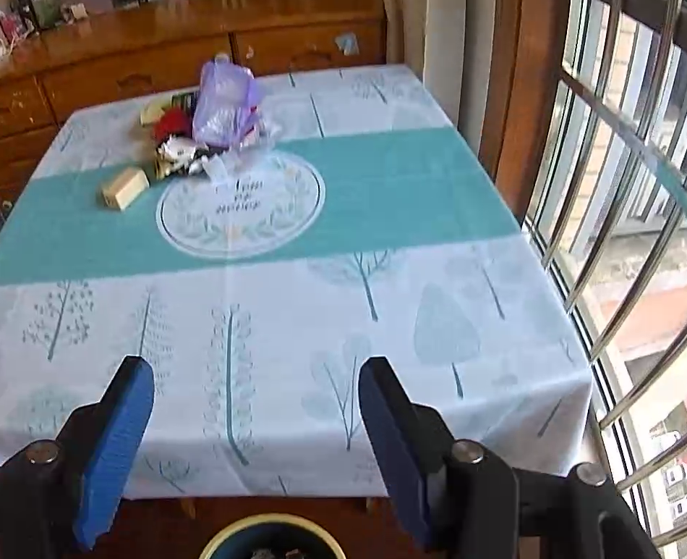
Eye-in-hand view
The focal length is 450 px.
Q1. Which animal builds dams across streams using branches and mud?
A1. The beaver

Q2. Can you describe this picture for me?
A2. Two black and blue gripper fingers point toward a table by a barred window, with a pile of wrappers, a purple plastic item and a small beige block on its cloth, and a round bin below.

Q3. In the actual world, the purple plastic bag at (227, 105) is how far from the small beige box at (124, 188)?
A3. Around 174 mm

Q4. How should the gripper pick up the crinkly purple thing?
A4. Pinch it gently by a raised part and lift slowly so nearby wrappers aren't dragged along.

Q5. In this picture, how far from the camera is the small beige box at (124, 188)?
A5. Around 522 mm

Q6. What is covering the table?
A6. A white and teal cloth with tree drawings

